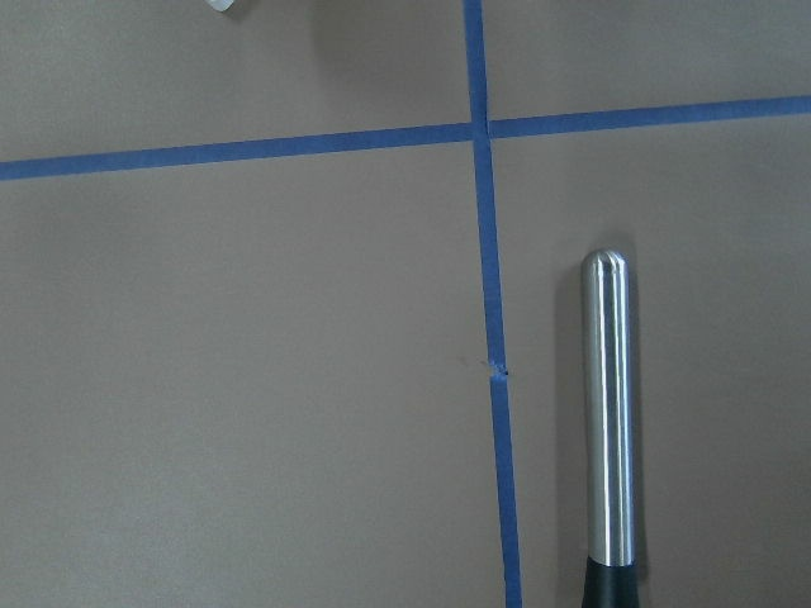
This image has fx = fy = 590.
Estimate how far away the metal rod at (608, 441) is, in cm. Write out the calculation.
Real size ~ 17.6 cm
Edge pixels: (604, 250), (612, 565)
Size in the image = sqrt((612 - 604)**2 + (565 - 250)**2) = 315 px
Distance = focal length * real size / size in the image = 590 * 17.6 / 315 = 33.0 cm
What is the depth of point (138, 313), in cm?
33.4
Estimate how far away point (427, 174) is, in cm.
32.7
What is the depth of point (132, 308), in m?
0.333
